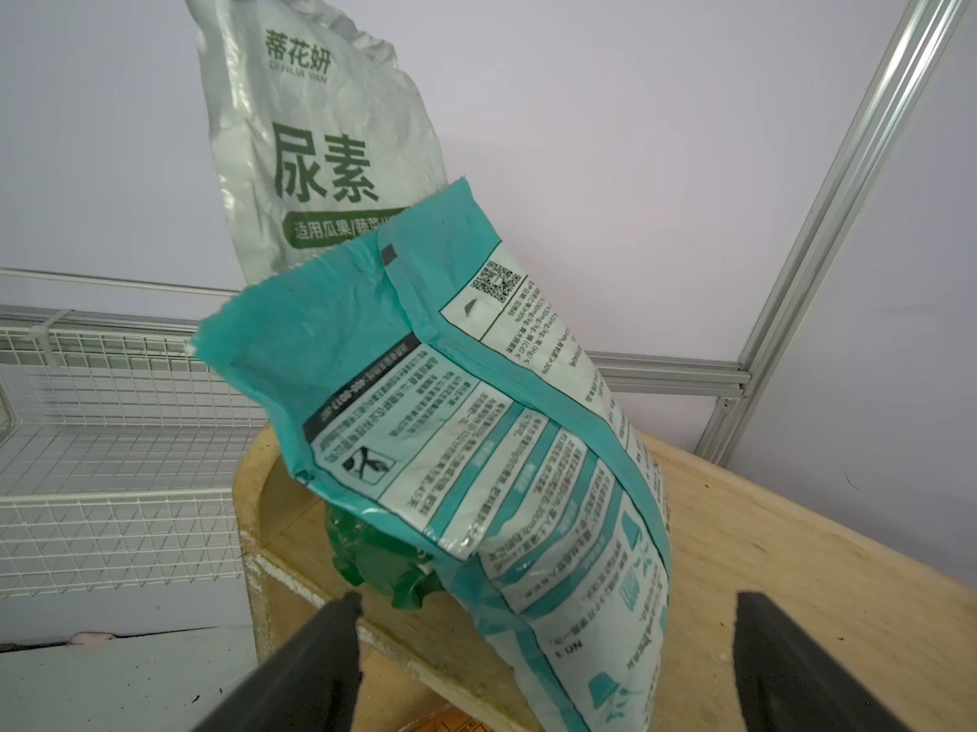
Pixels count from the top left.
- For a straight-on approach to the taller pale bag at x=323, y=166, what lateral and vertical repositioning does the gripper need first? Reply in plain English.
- For the TCP to aim directly at the taller pale bag at x=323, y=166, the required in-plane correction is 78 mm left and 75 mm up.
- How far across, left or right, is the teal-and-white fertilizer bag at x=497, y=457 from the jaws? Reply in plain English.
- Centering the tool tip on the teal-and-white fertilizer bag at x=497, y=457 calls for a sideways translation of 15 mm left.
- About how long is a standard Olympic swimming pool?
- An Olympic swimming pool is 50 metres long.
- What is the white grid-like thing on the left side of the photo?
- A wire rack or basket
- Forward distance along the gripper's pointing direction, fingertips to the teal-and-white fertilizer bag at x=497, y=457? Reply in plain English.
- Moving straight along its axis, the tool tip reaches the level of the teal-and-white fertilizer bag at x=497, y=457 after 50 mm.
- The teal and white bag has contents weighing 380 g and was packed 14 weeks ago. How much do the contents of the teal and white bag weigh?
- 380 g
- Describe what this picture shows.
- Printed plastic bags, one teal and white and another pale with green Chinese lettering, sit in a wooden tray or shelf in front of a plain wall, with a white wire rack to the left and dark gripper fingers at the bottom.
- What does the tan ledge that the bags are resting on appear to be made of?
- Wood
